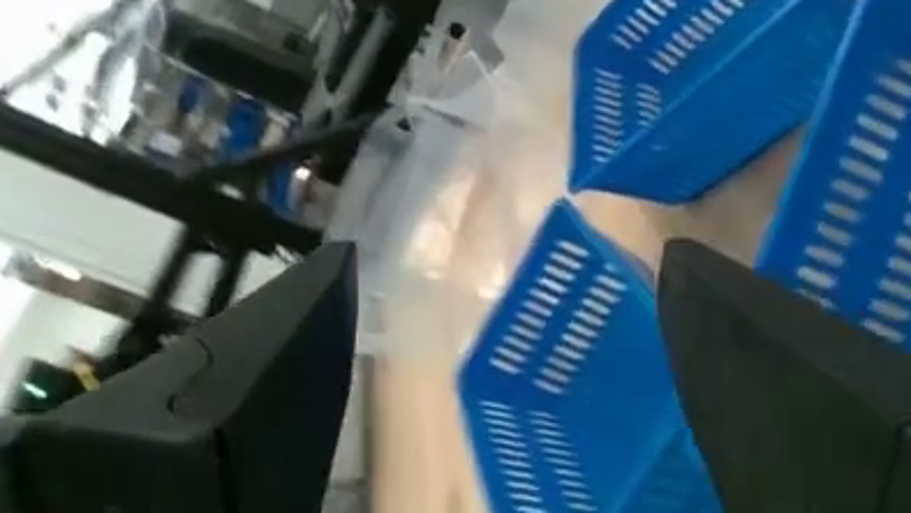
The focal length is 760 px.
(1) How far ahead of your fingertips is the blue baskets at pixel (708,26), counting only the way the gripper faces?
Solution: Still 30 cm.
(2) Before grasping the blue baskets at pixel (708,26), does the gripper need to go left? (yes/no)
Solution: No.
